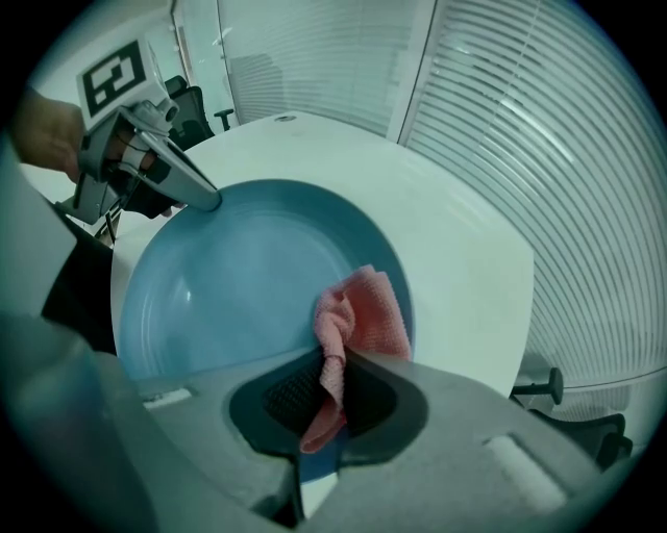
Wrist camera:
Along the camera's viewing axis, the surface at [399, 136] is 11.4 inches out.
Between the surface at [247, 328] and the surface at [256, 176], the one more in the foreground is the surface at [247, 328].
The surface at [269, 290] is at a depth of 4.9 inches.
distance from the surface at [456, 204] to the surface at [247, 328] is roughly 12.6 inches
In camera coordinates, the surface at [221, 158] has a depth of 9.4 inches.
